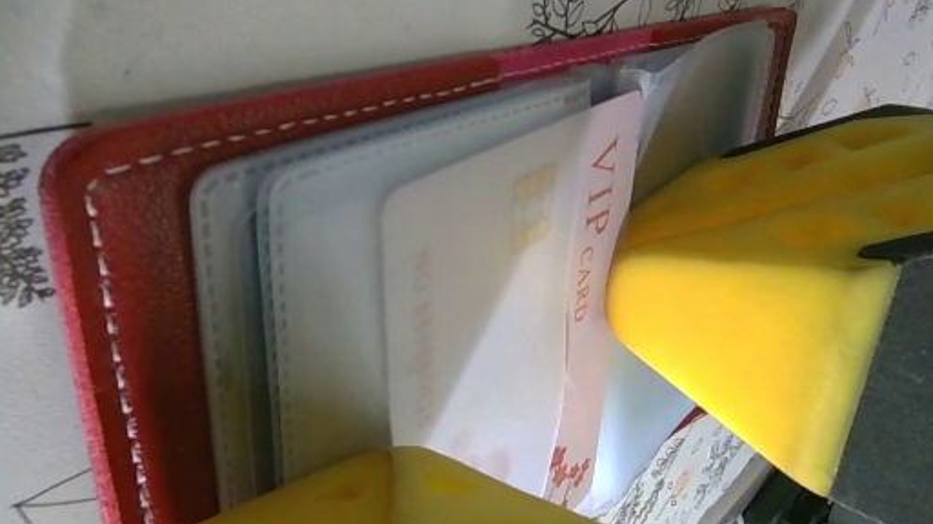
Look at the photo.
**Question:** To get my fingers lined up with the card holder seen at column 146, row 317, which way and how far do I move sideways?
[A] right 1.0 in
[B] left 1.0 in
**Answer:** B

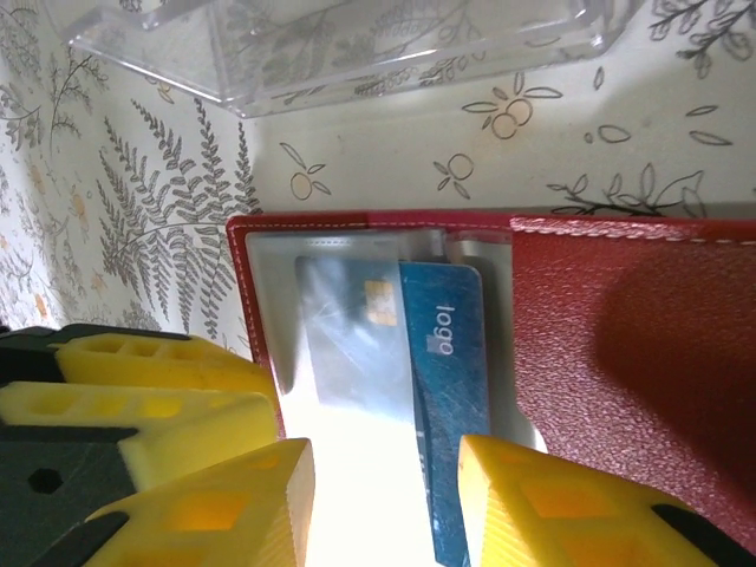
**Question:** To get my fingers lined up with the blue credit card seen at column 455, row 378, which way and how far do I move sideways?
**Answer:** Right 0.6 in.

